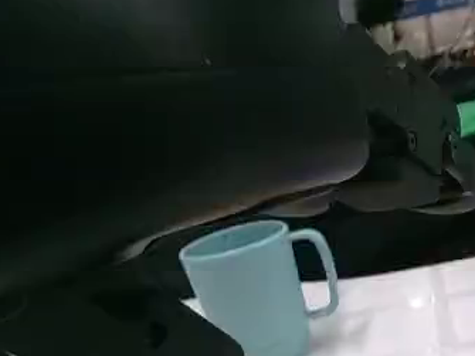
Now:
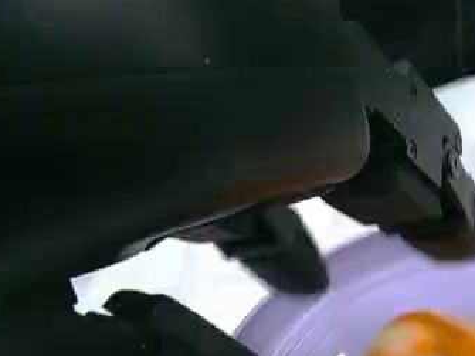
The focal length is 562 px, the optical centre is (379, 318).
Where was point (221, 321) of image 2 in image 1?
out of view
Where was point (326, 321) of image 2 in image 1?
out of view
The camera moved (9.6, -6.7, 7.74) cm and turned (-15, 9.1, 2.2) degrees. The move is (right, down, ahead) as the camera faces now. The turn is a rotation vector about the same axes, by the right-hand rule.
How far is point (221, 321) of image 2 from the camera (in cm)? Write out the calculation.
Same point in image 1: out of view, so can't triangulate
Depth ~ 28.2 cm
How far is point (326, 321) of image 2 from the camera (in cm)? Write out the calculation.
Same point in image 1: out of view, so can't triangulate
Depth ~ 24.9 cm
